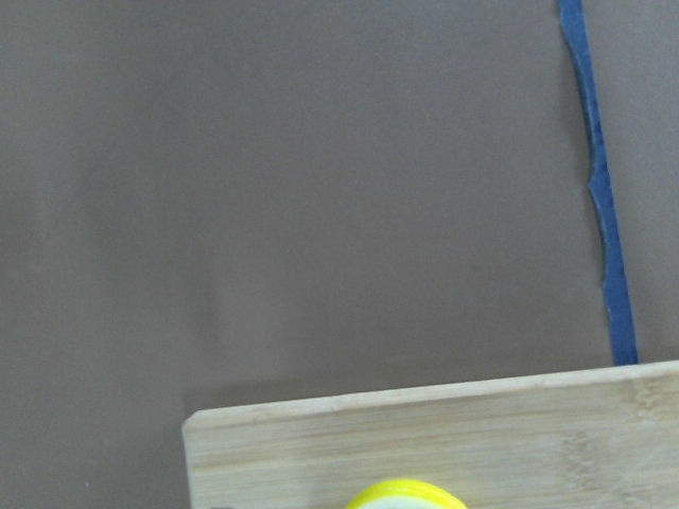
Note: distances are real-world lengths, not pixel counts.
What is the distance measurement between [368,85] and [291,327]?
0.112m

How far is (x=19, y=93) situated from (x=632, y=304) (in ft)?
0.956

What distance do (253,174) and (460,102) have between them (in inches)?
3.81

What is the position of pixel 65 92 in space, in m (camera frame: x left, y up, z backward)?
(0.129, 0.075, -0.228)

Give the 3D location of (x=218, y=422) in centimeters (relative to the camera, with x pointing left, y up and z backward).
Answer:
(5.1, -7.1, -20.5)

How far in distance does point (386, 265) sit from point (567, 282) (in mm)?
76

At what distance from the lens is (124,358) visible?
0.737ft

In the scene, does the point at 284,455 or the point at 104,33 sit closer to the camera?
the point at 284,455

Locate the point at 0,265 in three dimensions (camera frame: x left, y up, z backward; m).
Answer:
(0.160, -0.006, -0.230)

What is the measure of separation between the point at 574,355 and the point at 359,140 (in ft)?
0.428

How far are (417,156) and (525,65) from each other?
6.0 centimetres

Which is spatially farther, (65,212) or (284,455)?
(65,212)

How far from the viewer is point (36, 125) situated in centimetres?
22.9

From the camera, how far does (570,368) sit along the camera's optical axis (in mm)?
207

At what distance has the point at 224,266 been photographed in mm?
221

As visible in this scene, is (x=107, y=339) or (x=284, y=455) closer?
(x=284, y=455)

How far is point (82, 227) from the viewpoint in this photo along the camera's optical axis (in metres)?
0.227

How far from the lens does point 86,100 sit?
8.95 inches

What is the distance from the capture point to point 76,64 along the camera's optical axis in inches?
8.98

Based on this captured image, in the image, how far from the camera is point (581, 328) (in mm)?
207

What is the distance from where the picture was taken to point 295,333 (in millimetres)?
218
